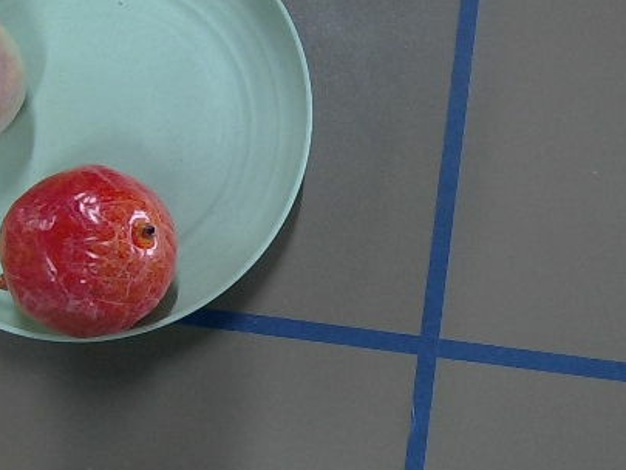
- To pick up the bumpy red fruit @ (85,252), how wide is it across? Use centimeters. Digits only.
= 7.8
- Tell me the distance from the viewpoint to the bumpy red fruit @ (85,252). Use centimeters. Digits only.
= 30.7
